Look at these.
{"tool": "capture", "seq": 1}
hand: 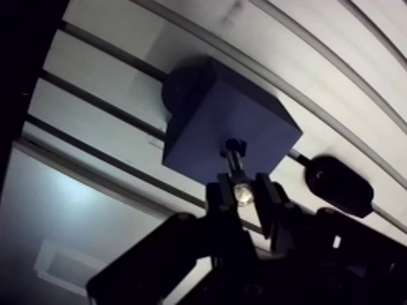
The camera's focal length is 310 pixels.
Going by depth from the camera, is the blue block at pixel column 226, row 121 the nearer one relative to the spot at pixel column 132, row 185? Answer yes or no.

Yes

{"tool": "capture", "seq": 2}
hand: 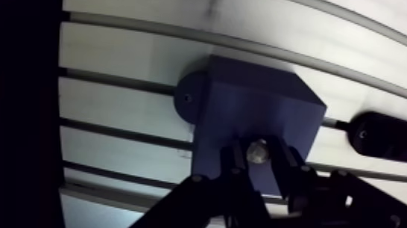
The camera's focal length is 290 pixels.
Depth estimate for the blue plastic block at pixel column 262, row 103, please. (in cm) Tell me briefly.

Around 16.8 centimeters.

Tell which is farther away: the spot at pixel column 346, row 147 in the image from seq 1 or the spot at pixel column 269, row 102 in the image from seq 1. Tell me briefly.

The spot at pixel column 346, row 147 in the image from seq 1, by depth.

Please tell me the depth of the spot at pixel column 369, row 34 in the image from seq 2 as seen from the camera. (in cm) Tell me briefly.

Roughly 21.5 centimeters.

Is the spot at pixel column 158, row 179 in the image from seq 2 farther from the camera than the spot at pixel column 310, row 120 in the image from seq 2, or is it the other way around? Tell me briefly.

The spot at pixel column 158, row 179 in the image from seq 2 lies farther out.

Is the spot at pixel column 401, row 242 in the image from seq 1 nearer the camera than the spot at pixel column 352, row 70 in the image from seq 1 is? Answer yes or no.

No

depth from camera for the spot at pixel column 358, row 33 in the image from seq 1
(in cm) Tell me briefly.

24.6 centimeters, roughly.

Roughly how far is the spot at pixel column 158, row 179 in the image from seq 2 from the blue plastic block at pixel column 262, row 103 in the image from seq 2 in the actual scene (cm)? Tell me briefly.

About 15.5 centimeters, straight-line.

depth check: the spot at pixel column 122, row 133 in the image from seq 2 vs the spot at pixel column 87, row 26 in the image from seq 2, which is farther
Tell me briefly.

The spot at pixel column 122, row 133 in the image from seq 2 is further away.

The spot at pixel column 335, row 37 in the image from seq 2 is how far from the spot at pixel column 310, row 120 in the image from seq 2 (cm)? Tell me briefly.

I get 9.3 centimeters.

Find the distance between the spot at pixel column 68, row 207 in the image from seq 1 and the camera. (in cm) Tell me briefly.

It's roughly 31.3 centimeters from the lens.

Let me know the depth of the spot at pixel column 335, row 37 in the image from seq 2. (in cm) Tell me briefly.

It's about 21.7 centimeters away.

